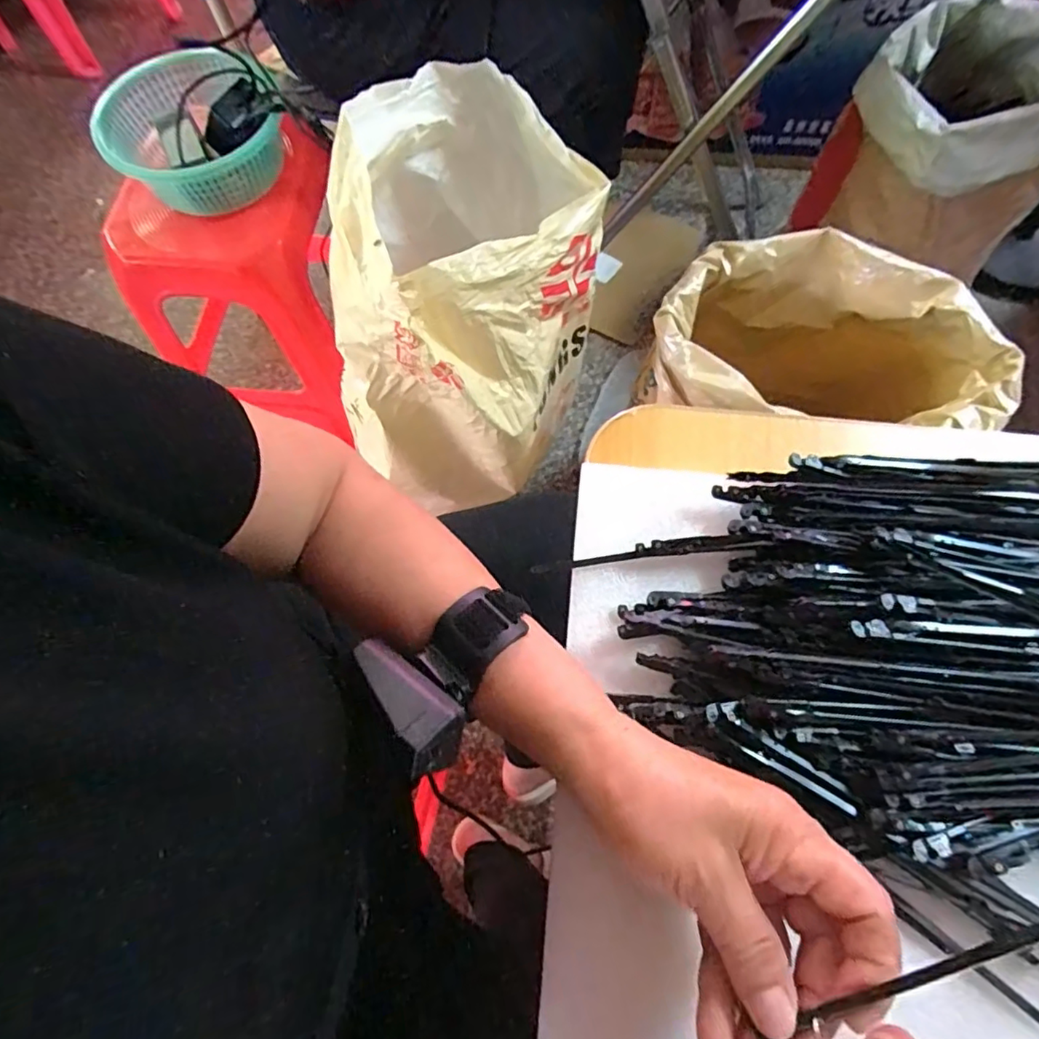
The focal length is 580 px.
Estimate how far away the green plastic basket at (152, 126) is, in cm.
79.5
